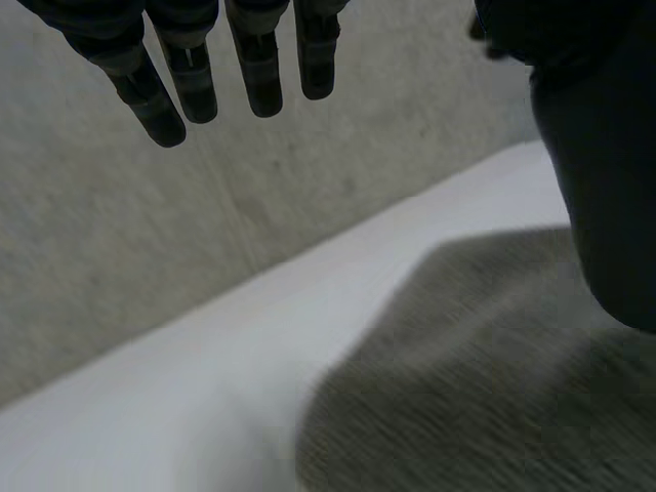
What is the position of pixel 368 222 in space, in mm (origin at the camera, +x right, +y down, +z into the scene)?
(70, -47, 713)

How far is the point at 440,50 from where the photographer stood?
2.612 ft

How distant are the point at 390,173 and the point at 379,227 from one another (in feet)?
0.469

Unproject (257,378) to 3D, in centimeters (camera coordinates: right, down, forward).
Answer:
(-6.2, 11.2, 34.8)

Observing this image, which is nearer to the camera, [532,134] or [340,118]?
[340,118]

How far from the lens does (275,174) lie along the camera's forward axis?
64.6 cm

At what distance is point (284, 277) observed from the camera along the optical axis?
58.7cm

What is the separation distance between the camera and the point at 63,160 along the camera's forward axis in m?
0.509

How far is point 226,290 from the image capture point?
61.9cm

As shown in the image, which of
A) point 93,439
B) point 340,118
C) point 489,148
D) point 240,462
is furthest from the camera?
point 489,148

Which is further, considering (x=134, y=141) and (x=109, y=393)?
(x=134, y=141)

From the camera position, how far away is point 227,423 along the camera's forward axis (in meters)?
0.302

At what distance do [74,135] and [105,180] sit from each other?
0.214 feet

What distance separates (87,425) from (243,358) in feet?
0.515

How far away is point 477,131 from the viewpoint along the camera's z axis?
0.858 m

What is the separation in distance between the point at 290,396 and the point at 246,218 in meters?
0.373

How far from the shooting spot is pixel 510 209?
0.540 m
